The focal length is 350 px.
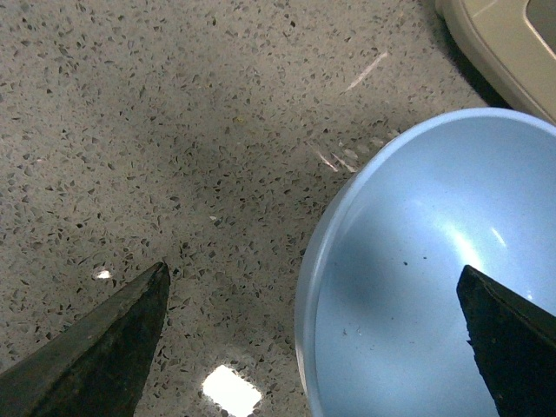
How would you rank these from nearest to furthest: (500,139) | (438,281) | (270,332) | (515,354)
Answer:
(515,354)
(500,139)
(270,332)
(438,281)

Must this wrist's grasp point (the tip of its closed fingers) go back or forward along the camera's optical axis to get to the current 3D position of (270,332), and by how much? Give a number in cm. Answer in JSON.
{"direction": "forward", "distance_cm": 3.8}

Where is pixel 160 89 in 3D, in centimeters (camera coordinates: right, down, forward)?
(-4.6, -4.9, 13.6)

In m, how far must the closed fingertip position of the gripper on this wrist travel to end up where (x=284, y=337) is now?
0.050

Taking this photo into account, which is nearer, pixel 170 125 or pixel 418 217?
pixel 170 125

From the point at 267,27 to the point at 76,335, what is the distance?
0.457 feet

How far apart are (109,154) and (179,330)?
2.80 inches

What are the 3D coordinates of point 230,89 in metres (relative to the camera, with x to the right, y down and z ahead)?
(-0.020, -0.051, 0.144)

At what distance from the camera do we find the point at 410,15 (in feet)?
0.572

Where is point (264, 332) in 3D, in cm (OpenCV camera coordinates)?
(-0.5, 4.8, 13.9)

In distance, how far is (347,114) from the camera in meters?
0.159

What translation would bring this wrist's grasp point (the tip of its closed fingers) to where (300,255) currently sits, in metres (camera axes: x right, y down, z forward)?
(0.001, -0.004, 0.045)

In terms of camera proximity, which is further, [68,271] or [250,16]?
[250,16]

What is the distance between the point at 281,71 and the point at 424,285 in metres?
0.116

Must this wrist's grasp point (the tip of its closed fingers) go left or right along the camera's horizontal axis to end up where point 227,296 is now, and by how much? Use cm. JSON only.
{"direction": "left", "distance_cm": 2.9}

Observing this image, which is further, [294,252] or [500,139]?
[294,252]

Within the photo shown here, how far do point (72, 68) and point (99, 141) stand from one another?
2.9cm

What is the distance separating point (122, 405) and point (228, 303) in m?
0.061

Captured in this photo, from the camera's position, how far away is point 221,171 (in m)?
0.140

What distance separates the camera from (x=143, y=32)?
13.6cm

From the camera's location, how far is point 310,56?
156 mm

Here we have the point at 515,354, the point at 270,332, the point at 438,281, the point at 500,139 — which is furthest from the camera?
the point at 438,281

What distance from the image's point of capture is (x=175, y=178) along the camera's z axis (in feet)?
0.441

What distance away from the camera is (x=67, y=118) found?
0.126m

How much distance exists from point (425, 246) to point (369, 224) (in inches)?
1.31

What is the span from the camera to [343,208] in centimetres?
8.8

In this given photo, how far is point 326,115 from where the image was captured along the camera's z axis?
15.5 centimetres
